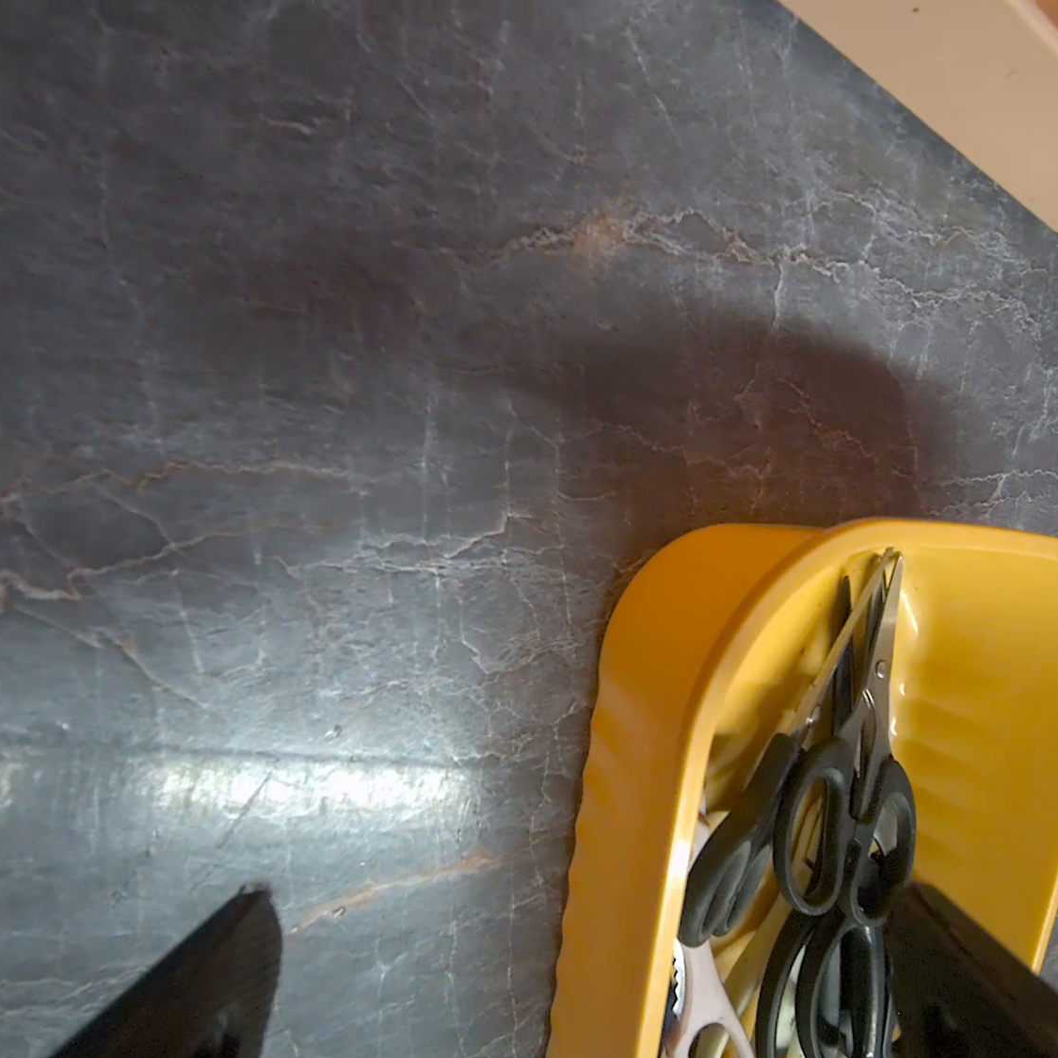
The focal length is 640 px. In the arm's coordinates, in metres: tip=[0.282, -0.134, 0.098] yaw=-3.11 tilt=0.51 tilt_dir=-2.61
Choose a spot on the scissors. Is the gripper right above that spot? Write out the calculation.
Scissors: pixel (730, 868)
Spot straight below the gripper: (440, 689)
Gap right in the picture ~ 0.080 m
Gap up in the picture ~ -0.062 m
Picture right, in the arm's axes = (cos(yaw), sin(yaw)) = (cos(-3.11), sin(-3.11)) = (-1.000, -0.032)
Picture up, in the arm's axes = (-sin(yaw), cos(yaw)) = (0.032, -1.000)
Move = gap right * picture right + gap up * picture up = 0.080 * (-1.000, -0.032) + (-0.062) * (0.032, -1.000) = (-0.082, 0.059) m
New position = tip + move = (0.282, -0.134) + (-0.082, 0.059) = (0.200, -0.075) m
Length of the move = sqrt((-0.082)**2 + 0.059**2) = 0.101 m
Lined up (within 0.02 m)? 0.101 >= 0.02, so no
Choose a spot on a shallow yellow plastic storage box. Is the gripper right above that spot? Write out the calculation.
Shallow yellow plastic storage box: pixel (1006, 625)
Spot straight below the gripper: (440, 689)
Gap right in the picture ~ 0.182 m
Gap up in the picture ~ 0.001 m
Picture right, in the arm's axes = (cos(yaw), sin(yaw)) = (cos(-3.11), sin(-3.11)) = (-1.000, -0.032)
Picture up, in the arm's axes = (-sin(yaw), cos(yaw)) = (0.032, -1.000)
Move = gap right * picture right + gap up * picture up = 0.182 * (-1.000, -0.032) + 0.001 * (0.032, -1.000) = (-0.182, -0.007) m
New position = tip + move = (0.282, -0.134) + (-0.182, -0.007) = (0.100, -0.141) m
Length of the move = sqrt((-0.182)**2 + (-0.007)**2) = 0.182 m
Lined up (within 0.02 m)? 0.182 >= 0.02, so no
